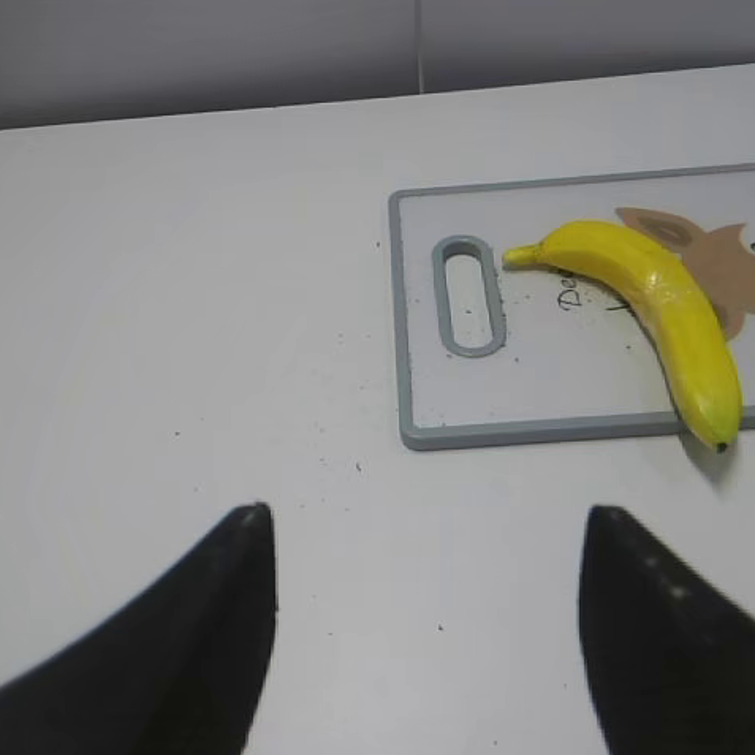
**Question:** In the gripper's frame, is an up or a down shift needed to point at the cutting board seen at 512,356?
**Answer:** Down

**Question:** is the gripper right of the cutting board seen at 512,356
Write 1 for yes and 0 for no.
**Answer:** 0

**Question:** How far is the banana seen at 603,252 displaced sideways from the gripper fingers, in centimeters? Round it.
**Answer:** Right by 11 cm

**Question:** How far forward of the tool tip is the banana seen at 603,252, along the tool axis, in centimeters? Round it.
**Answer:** 37 cm

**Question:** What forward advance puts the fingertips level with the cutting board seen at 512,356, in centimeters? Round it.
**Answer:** 33 cm

